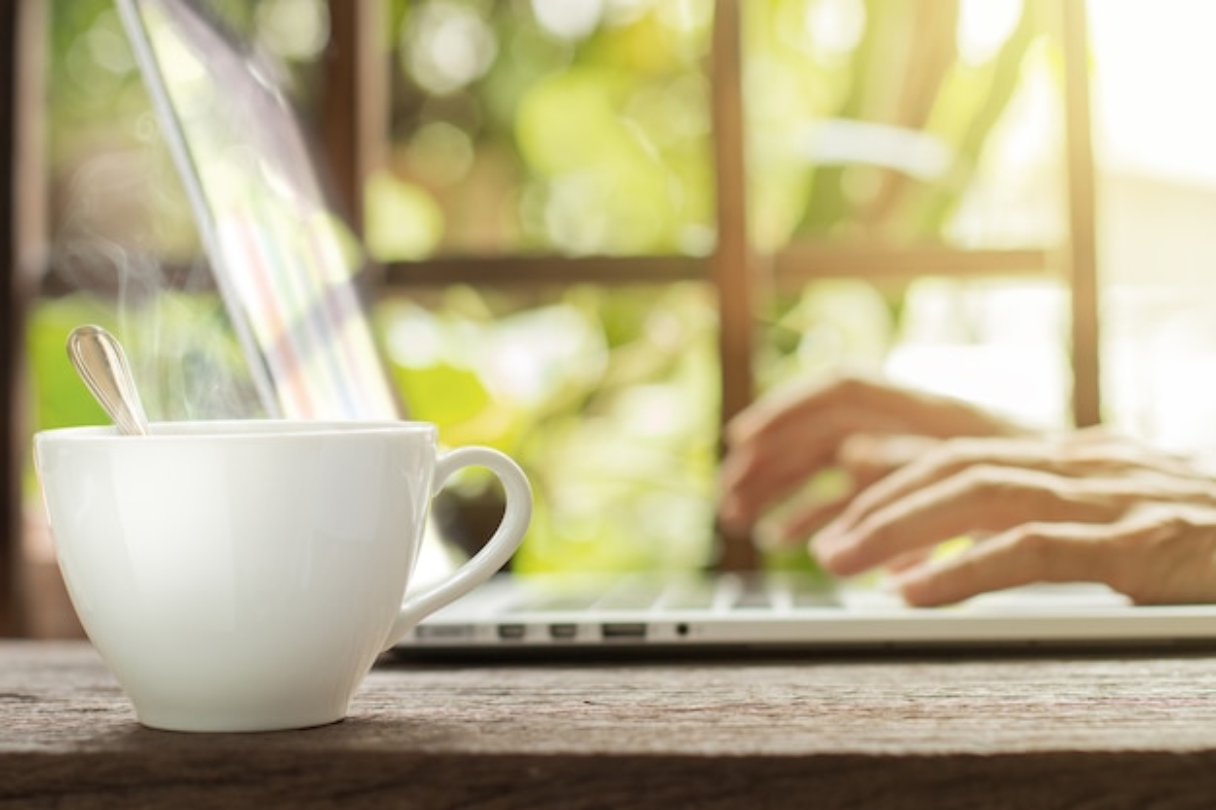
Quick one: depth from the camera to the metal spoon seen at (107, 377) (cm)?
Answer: 47.5 centimeters
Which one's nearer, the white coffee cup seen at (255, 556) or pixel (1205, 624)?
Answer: the white coffee cup seen at (255, 556)
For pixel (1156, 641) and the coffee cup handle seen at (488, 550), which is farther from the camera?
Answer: pixel (1156, 641)
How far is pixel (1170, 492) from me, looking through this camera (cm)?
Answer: 64.7 centimeters
